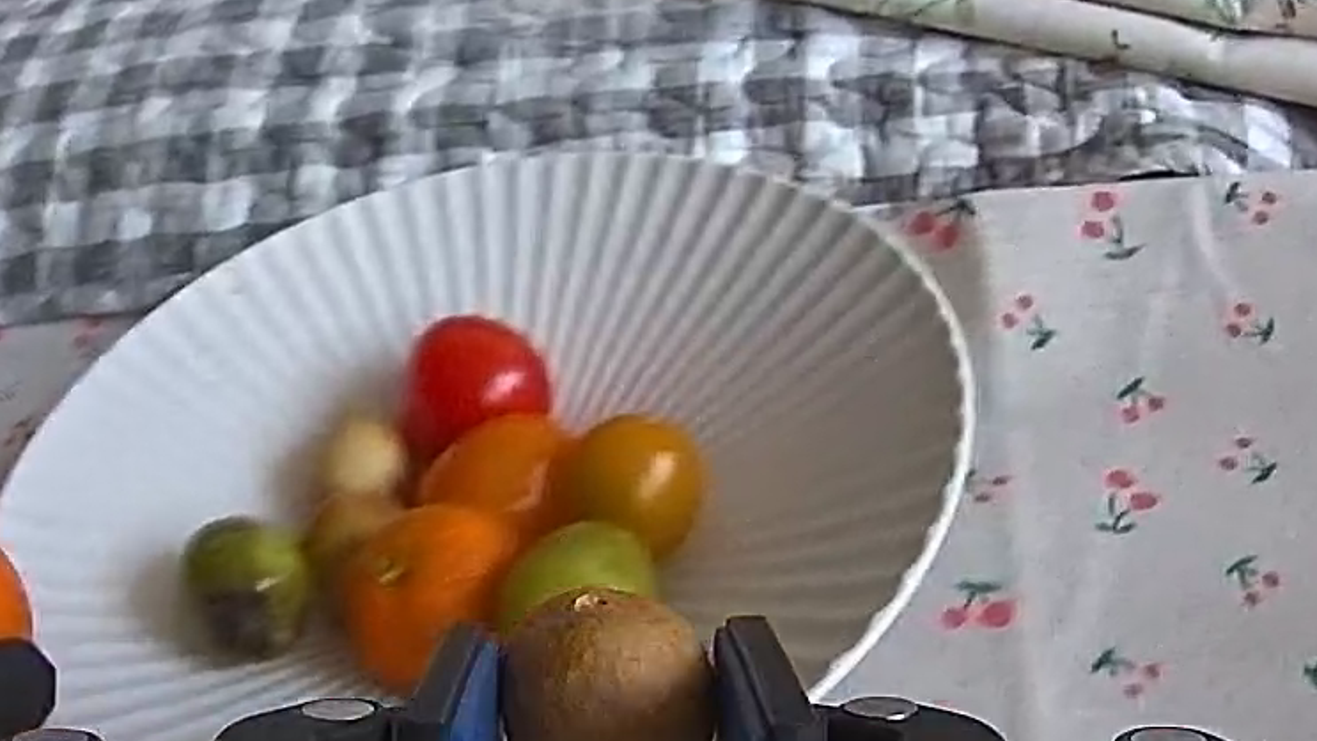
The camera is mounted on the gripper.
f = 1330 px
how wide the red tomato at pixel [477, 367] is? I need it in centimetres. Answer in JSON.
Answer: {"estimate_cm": 3.3}
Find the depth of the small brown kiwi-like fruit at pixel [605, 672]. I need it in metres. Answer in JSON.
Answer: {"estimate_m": 0.129}
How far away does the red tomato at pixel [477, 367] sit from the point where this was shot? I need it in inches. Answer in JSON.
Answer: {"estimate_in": 11.9}
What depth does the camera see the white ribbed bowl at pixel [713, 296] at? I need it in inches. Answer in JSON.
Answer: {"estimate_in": 12.6}
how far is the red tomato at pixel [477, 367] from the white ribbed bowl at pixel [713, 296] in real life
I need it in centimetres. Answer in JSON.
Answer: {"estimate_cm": 6.0}
